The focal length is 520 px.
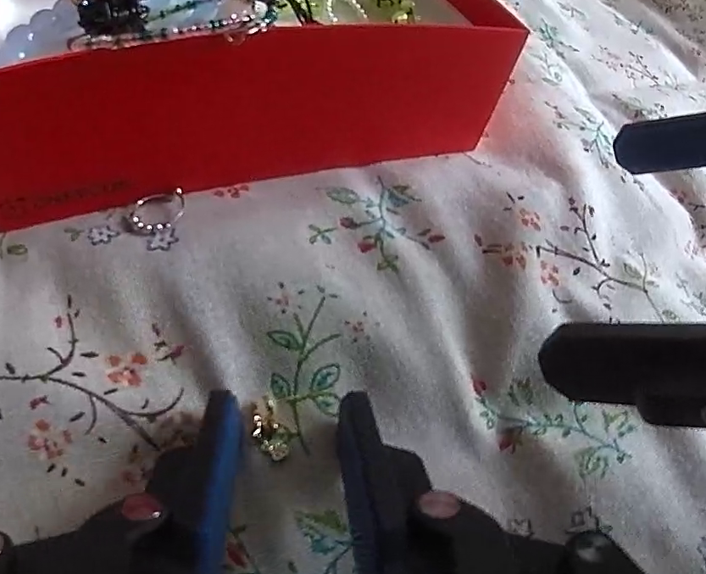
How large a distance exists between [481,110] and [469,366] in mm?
96

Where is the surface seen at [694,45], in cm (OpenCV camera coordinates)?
(29.3, -19.5, 33.2)

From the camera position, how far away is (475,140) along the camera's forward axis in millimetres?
195

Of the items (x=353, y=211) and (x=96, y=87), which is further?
(x=353, y=211)

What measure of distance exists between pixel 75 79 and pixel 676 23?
18.26 inches

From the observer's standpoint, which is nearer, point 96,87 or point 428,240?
point 96,87

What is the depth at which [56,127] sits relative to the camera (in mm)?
114

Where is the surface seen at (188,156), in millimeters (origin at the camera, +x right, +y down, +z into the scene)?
(-47, -38, 143)

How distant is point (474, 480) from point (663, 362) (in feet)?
0.200

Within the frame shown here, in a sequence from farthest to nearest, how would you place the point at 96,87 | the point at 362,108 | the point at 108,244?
1. the point at 362,108
2. the point at 108,244
3. the point at 96,87

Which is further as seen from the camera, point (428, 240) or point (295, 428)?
point (428, 240)

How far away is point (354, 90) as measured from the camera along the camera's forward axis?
0.149 meters

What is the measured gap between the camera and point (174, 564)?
0.219 feet

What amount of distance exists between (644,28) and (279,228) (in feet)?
1.252

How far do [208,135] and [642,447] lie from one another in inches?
6.21

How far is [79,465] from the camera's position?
0.102 m

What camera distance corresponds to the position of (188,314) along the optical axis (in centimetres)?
13.0

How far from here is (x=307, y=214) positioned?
0.159 metres

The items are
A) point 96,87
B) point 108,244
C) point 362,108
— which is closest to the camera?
point 96,87

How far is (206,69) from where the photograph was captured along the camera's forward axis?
121mm

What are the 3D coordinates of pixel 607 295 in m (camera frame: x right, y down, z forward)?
(0.088, 0.003, 0.165)

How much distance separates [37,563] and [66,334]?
68 mm

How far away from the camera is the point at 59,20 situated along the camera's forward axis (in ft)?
0.431
